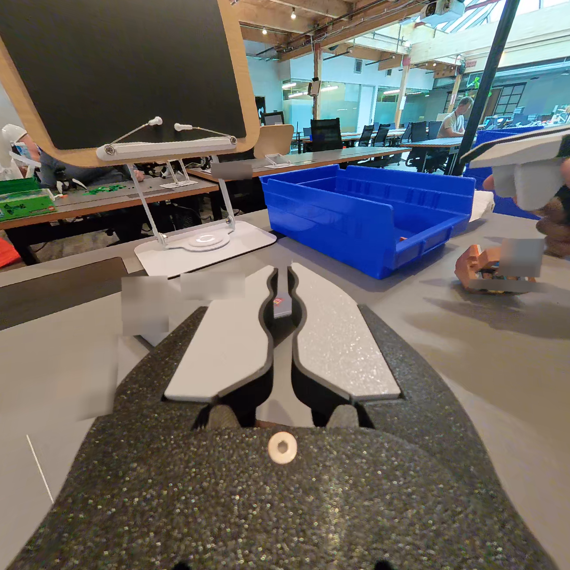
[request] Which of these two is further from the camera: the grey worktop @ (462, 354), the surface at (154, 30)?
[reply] surface at (154, 30)
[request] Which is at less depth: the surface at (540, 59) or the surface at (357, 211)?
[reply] surface at (357, 211)
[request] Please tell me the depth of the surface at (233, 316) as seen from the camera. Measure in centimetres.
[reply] 9.0
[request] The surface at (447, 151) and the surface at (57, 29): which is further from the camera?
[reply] surface at (447, 151)
